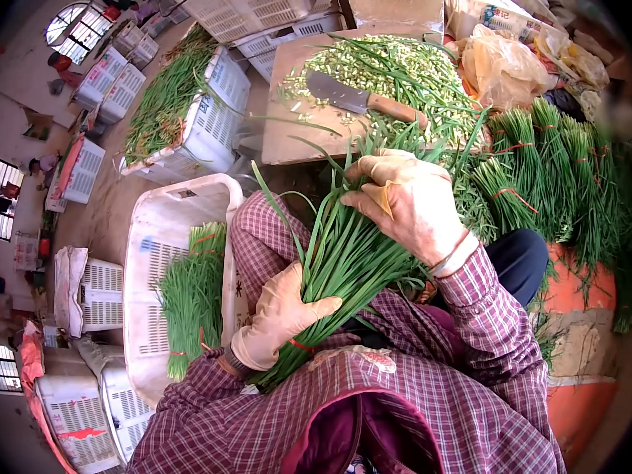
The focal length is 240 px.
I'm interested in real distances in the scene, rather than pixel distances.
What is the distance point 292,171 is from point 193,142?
0.37 metres

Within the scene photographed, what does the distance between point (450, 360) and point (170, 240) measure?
2.908ft

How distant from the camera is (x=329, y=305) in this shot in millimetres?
296

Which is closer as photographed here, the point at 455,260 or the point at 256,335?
the point at 455,260

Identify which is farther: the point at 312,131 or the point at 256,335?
the point at 312,131

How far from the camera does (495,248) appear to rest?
32.4 centimetres

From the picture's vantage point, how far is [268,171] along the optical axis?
0.92m

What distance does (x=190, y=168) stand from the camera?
807 millimetres

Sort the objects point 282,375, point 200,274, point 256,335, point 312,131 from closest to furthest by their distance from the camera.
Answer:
point 256,335
point 282,375
point 312,131
point 200,274

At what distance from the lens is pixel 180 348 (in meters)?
0.67

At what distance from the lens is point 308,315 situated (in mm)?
280

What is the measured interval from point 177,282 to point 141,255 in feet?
0.51

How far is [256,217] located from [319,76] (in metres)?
0.34

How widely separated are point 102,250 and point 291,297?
5.994ft

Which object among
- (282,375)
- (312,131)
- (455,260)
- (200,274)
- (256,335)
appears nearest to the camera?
(455,260)

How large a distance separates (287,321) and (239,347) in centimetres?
6.8

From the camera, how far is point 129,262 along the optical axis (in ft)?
1.98

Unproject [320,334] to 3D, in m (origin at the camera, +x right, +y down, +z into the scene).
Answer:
(0.007, 0.135, 0.318)

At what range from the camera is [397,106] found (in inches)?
14.28

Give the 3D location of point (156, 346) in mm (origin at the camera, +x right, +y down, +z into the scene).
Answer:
(-554, 384, 649)

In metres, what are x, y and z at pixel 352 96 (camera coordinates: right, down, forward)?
(0.073, -0.270, 0.410)

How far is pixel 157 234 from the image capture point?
714 millimetres
